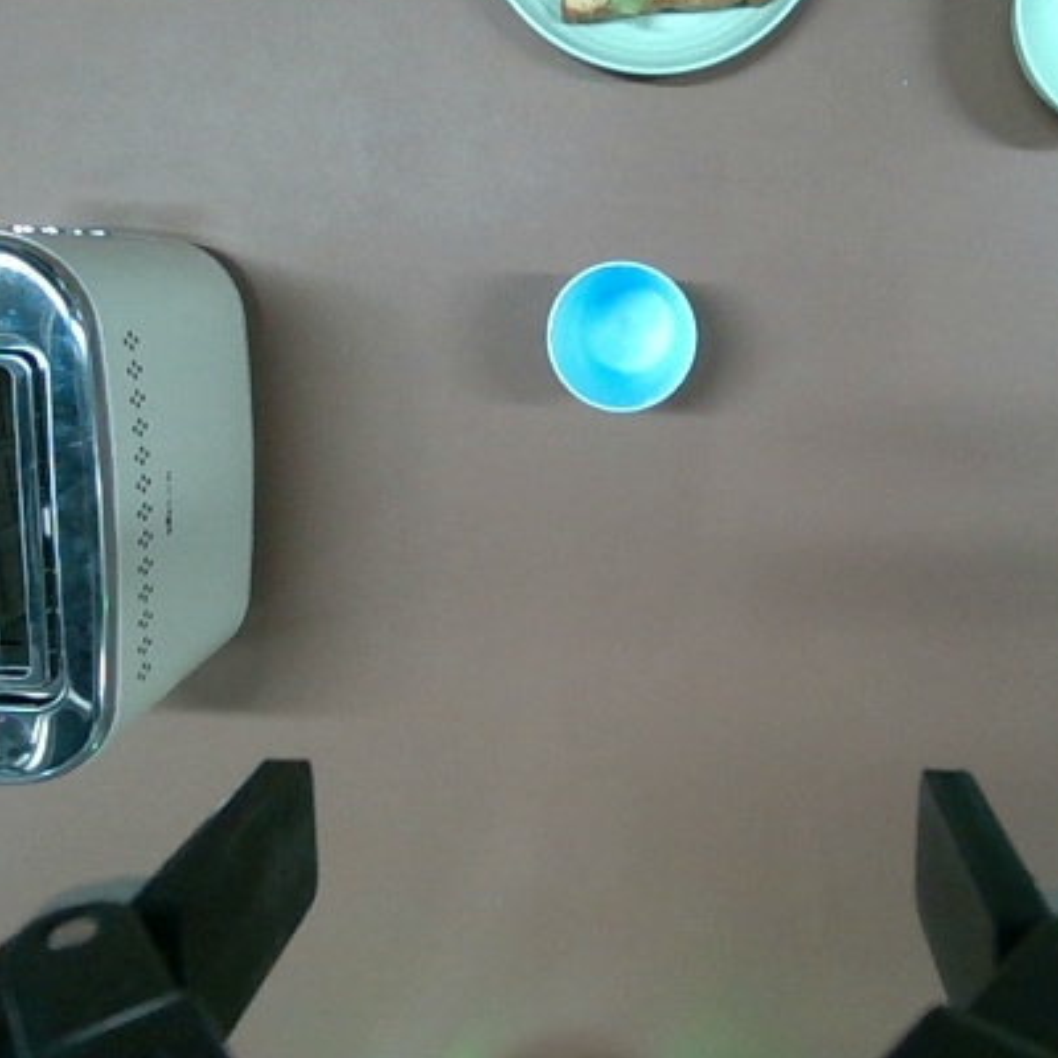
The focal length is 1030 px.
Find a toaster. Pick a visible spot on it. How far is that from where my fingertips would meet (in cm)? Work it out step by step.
Where the fingertips would meet: at (618, 824), depth ≈ 16.4 cm
Toaster: at (59, 371), depth ≈ 43.1 cm
Ahead = object depth - fingertip depth = 43.1 - 16.4 = 26.7 cm
Right of the fingertips ≈ -25.4 cm
Down from the fingertips ≈ -9.0 cm
Straight-line distance = √(ahead² + right² + down²) = √(26.7² + (-25.4)² + (-9.0)²) = 37.9 cm
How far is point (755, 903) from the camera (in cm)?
67.0
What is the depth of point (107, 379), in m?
0.44
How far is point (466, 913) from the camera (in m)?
0.67
